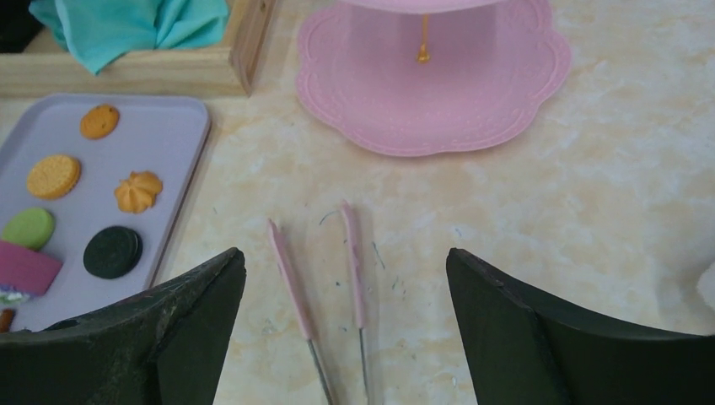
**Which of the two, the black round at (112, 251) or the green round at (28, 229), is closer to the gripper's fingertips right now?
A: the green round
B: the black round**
B

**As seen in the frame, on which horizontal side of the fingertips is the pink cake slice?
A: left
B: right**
A

